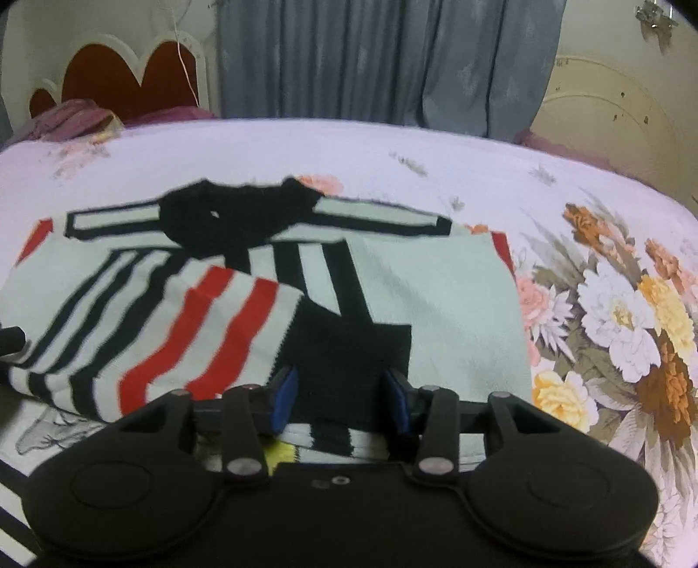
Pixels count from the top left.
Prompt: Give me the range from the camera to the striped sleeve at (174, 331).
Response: 18.2 centimeters.

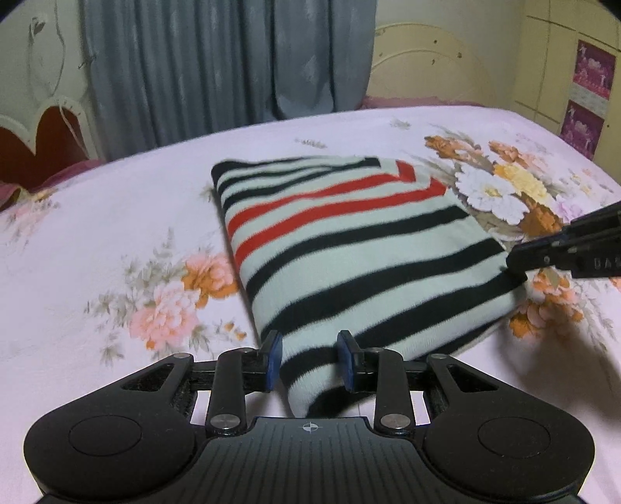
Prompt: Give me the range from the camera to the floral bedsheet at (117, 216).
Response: 32.0 centimeters.

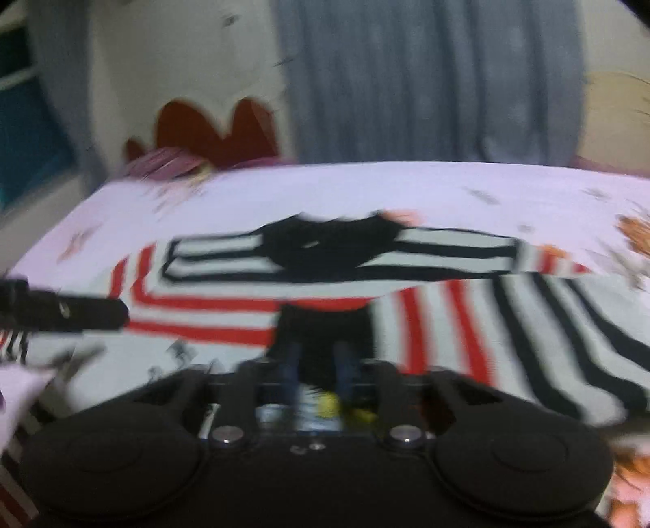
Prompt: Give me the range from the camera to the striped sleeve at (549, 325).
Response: 17.9 centimeters.

